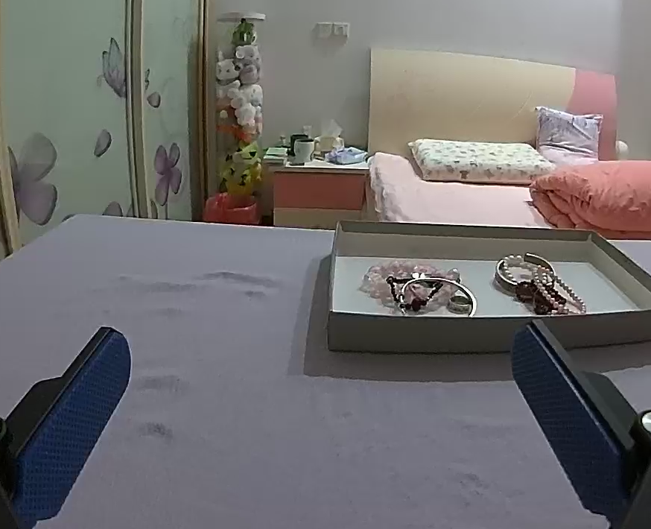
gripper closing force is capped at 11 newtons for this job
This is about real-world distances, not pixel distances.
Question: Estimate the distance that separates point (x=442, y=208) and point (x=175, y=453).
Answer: 1481 millimeters

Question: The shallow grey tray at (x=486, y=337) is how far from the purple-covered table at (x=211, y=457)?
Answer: 212 millimeters

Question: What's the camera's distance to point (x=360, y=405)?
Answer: 289 millimeters

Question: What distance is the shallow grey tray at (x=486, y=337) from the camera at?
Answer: 331 millimeters

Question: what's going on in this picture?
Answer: a gripper with two blue-padded fingers is over a cloth-covered surface with a shallow box of jewelry on it, and there's a bedroom in the background.

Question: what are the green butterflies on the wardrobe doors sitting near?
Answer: the butterflies are purple, not green

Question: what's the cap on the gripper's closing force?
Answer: the closing force is capped at 11 newtons.

